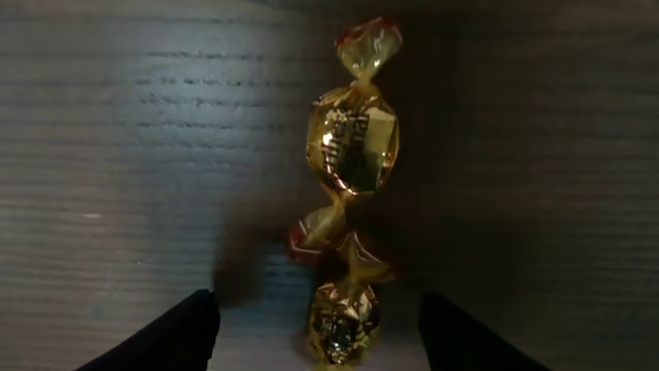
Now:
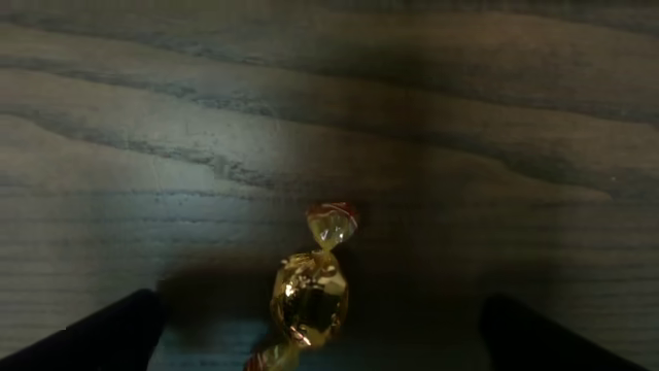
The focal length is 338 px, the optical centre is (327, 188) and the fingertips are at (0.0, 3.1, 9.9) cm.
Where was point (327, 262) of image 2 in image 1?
[368, 92]
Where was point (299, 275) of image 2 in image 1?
[337, 108]
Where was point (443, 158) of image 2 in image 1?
out of view
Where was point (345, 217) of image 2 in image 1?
[385, 32]
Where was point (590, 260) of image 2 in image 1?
out of view
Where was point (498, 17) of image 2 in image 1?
out of view
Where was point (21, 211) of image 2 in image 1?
out of view
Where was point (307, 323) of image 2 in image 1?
[352, 168]
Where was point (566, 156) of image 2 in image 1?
out of view
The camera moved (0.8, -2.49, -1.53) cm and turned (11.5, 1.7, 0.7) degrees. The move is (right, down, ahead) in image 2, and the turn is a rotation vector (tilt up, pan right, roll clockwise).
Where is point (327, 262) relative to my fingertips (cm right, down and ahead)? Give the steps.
Match in image 1: (368, 92)
Lens distortion: small
Corrected for the turn = (368, 92) rotated by (-11.5, -1.7, -0.7) degrees = (356, 162)
Parallax in y = 162 − 262 = -100 px
Pixels from centre = 162 − 188 = -26 px
Depth = (focal length × move down − pixels from centre × move ahead) / parallax = (338 × (-2.49) − (-26) × (-1.53)) / (-100) = (-841.62 − 39.78) / (-100) = -881.4 / (-100) = 8.8 cm
Right of the camera = (x − centre x) × depth / focal length = (327 − 327) × 8.8 / 338 = 0.0 cm
Down from the camera = (y − centre y) × depth / focal length = (262 − 188) × 8.8 / 338 = 1.9 cm
From the fingertips = (right, down, depth) − fingertips = (0.0, 1.9, 8.8) − (0.0, 3.1, 9.9) = (0.0, -1.2, -1.1) cm
Is that point where the fingertips would close? maybe
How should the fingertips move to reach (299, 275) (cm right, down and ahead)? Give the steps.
Match in image 1: (337, 108)
Lens distortion: small
Corrected for the turn = (337, 108) rotated by (-11.5, -1.7, -0.7) degrees = (326, 177)
Parallax in y = 177 − 275 = -98 px
Pixels from centre = 177 − 188 = -11 px
Depth = (focal length × move down − pixels from centre × move ahead) / parallax = (338 × (-2.49) − (-11) × (-1.53)) / (-98) = (-841.62 − 16.83) / (-98) = -858.45 / (-98) = 8.8 cm
Right of the camera = (x − centre x) × depth / focal length = (299 − 327) × 8.8 / 338 = -0.7 cm
Down from the camera = (y − centre y) × depth / focal length = (275 − 188) × 8.8 / 338 = 2.3 cm
From the fingertips = (right, down, depth) − fingertips = (-0.7, 2.3, 8.8) − (0.0, 3.1, 9.9) = (-0.7, -0.8, -1.1) cm
Is that point where the fingertips would close? maybe
